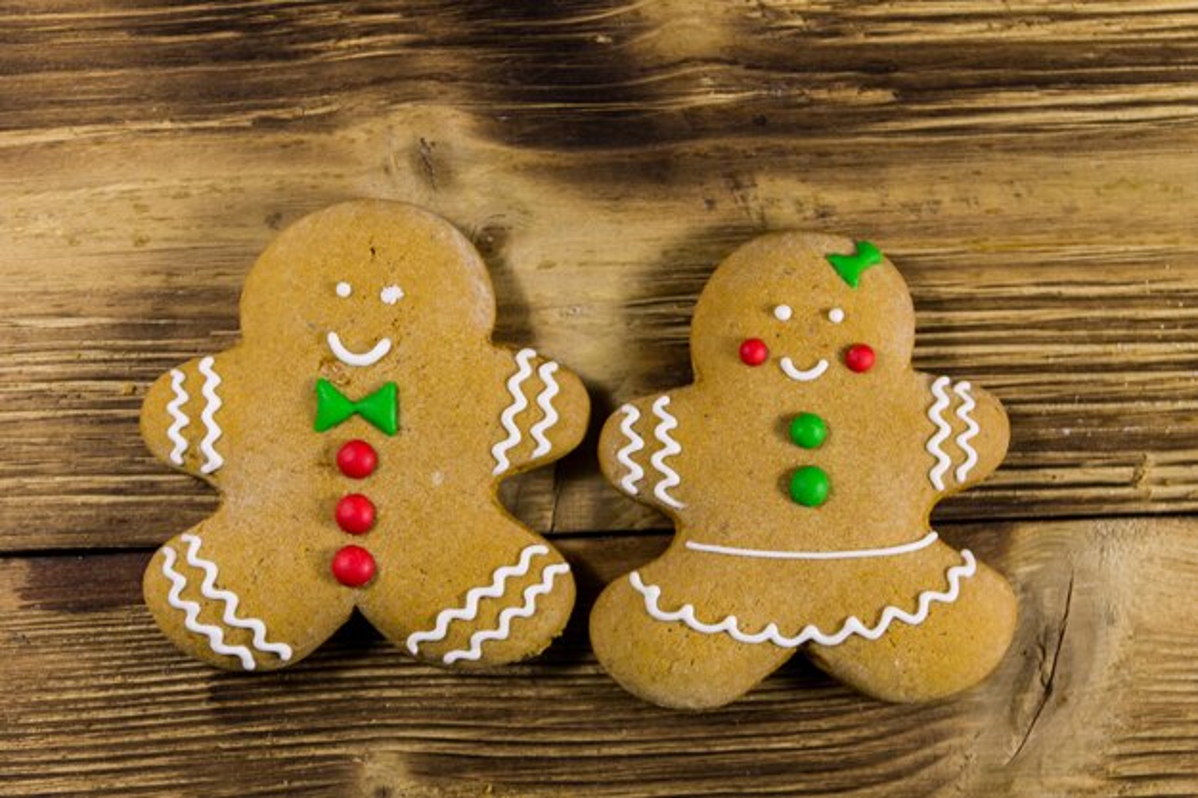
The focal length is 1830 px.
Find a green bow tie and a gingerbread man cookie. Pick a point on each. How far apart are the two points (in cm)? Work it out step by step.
Green bow tie: at (364, 406), depth ≈ 40.1 cm
Gingerbread man cookie: at (802, 494), depth ≈ 39.7 cm
Offset in the image plane ≈ 9.7 cm
Depth offset = 40.1 − 39.7 = 0.4 cm
Total distance = √(offset in the image plane² + depth offset²) = √(9.7² + 0.4²) = 9.7 cm
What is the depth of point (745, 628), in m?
0.396
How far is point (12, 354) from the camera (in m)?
0.428
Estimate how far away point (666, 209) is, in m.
0.437
